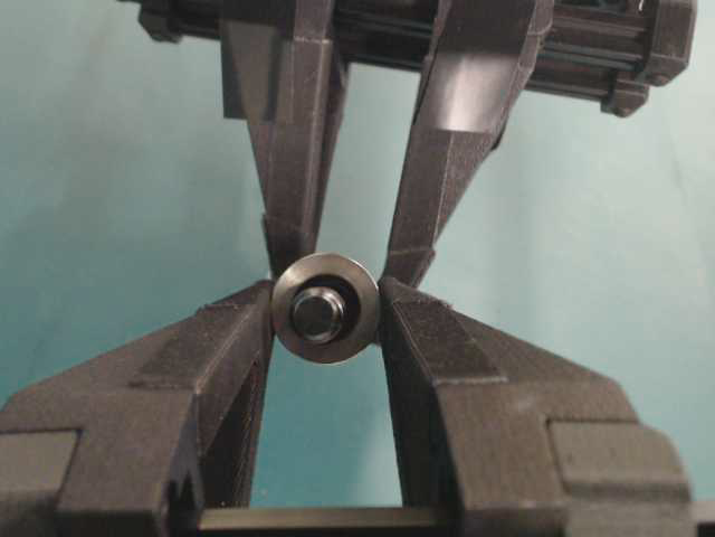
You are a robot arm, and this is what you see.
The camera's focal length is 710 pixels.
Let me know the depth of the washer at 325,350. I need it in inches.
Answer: 6.0 in from the camera.
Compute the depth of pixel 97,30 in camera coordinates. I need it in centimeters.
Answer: Depth: 28.4 cm.
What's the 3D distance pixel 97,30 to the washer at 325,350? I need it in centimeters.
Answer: Looks like 19.7 cm.
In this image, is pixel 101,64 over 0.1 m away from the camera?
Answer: Yes
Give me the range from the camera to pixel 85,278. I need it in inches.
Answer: Around 9.2 in.
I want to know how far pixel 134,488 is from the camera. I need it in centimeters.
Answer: Pixel 134,488 sits about 6.7 cm away.
